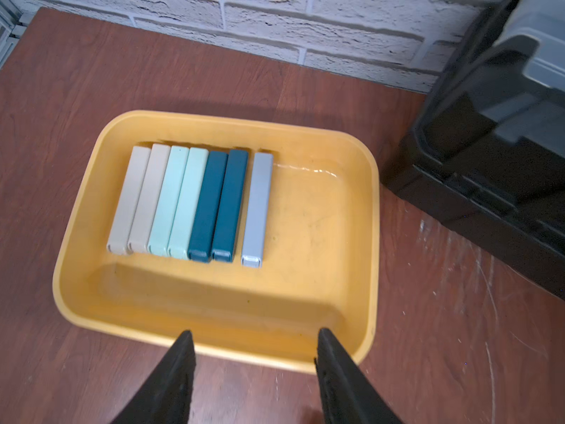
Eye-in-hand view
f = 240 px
which direction does the black toolbox at pixel <517, 147> have to move sideways to be centered in the pic? left
Work out the camera-relative left/right, up/down and forward/back move that takes the yellow storage box at pixel <223, 322> to the spot where the black toolbox at pixel <517, 147> is. right: 24.9 cm, then up: 18.3 cm, then back: 12.4 cm
